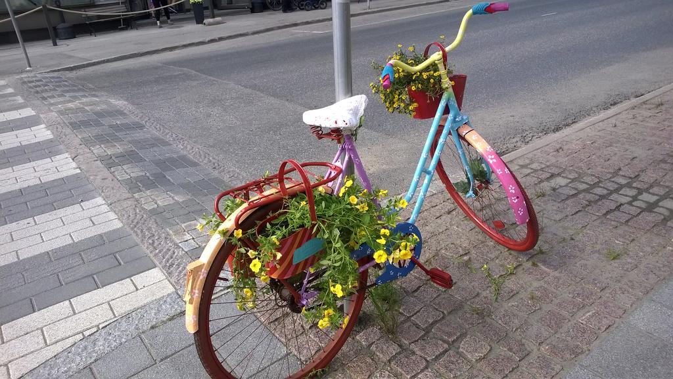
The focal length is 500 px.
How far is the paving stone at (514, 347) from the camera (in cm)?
262.9
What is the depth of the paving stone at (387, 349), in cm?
264.6
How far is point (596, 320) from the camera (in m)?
2.787
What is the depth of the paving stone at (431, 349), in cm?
264.5
